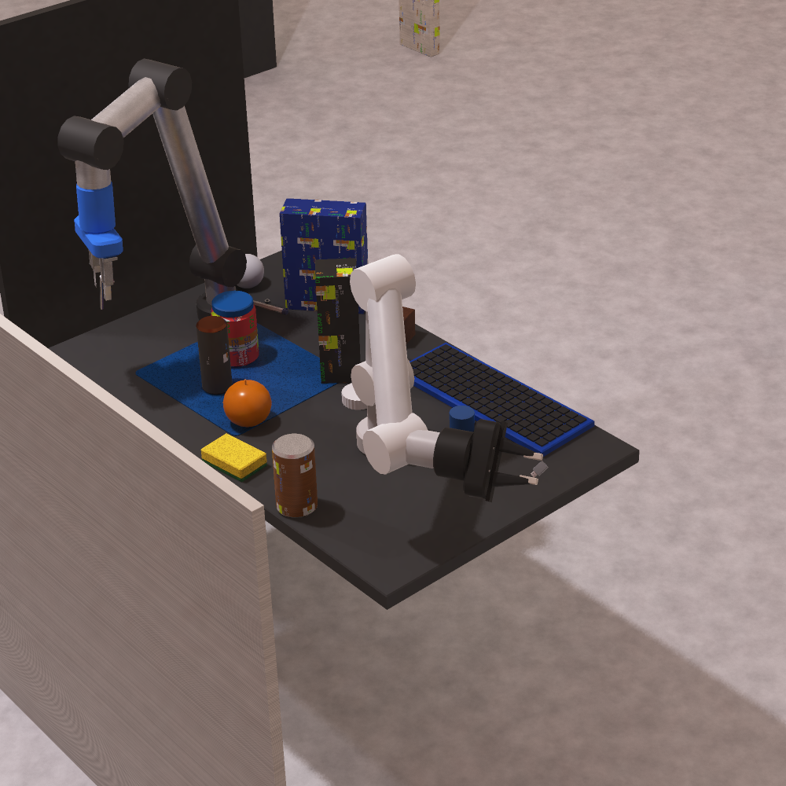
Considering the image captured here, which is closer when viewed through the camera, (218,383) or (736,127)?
(218,383)

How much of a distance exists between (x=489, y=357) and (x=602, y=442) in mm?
1495

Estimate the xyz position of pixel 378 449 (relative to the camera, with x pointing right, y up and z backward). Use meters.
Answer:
(-0.022, -0.084, -2.555)

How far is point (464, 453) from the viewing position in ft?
8.234

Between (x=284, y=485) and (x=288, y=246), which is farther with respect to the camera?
(x=288, y=246)

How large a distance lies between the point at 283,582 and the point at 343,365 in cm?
76.8

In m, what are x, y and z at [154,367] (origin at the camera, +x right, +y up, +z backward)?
(-0.429, 0.046, -3.083)

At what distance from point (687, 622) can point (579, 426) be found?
782 mm

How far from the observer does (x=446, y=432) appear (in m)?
2.535

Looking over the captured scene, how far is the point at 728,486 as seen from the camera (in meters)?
3.861

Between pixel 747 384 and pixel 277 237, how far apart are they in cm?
144.9

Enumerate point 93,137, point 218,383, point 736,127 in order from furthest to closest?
point 736,127 > point 218,383 > point 93,137

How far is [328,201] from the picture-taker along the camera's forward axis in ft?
10.403

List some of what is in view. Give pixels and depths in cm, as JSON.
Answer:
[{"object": "box", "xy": [318, 240], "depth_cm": 315.5}, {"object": "sponge", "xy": [233, 457], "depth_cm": 280.0}]

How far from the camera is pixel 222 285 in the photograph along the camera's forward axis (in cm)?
316.6

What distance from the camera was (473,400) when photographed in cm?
294.3

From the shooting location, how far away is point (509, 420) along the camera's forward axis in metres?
2.888

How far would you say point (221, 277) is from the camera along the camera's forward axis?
312.9 centimetres
